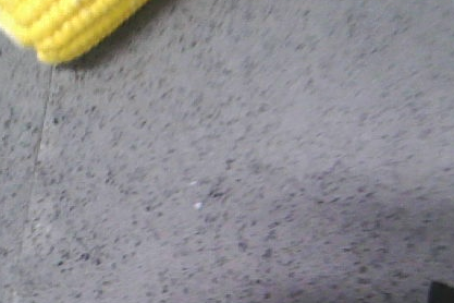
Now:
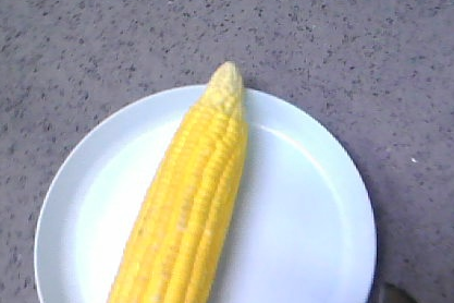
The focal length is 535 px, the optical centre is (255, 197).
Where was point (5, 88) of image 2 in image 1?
out of view
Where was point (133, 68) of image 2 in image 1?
out of view
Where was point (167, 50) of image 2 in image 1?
out of view
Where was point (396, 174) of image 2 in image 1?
out of view
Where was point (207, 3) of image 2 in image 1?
out of view
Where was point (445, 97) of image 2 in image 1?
out of view
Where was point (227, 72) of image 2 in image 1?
out of view
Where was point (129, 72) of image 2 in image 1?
out of view
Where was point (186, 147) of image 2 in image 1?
out of view
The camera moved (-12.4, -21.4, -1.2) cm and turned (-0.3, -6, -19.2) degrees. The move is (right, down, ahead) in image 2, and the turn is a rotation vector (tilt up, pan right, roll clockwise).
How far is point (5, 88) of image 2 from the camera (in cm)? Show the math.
In image 1: out of view, so can't triangulate
Estimated depth ≈ 33.7 cm
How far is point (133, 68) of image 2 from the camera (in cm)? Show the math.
In image 1: out of view, so can't triangulate
Estimated depth ≈ 33.8 cm
